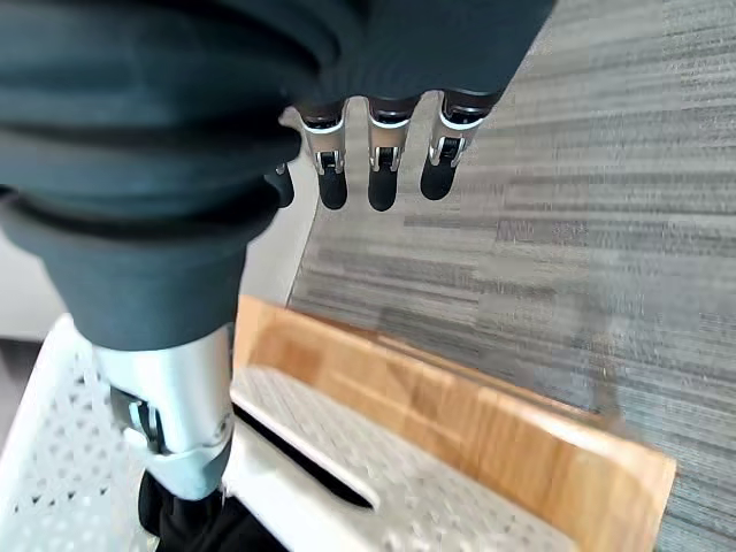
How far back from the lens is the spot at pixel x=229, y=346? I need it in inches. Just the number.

3.1

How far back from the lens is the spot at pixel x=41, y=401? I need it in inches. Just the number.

7.5

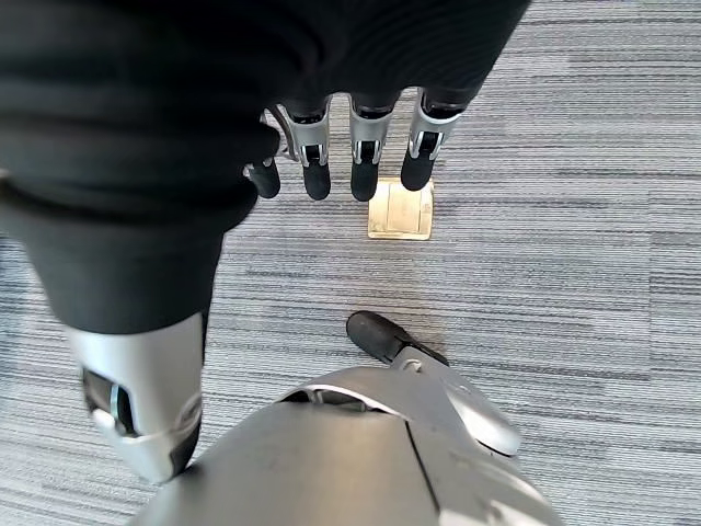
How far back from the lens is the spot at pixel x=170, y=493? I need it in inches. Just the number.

3.4

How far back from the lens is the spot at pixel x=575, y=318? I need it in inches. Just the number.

20.6

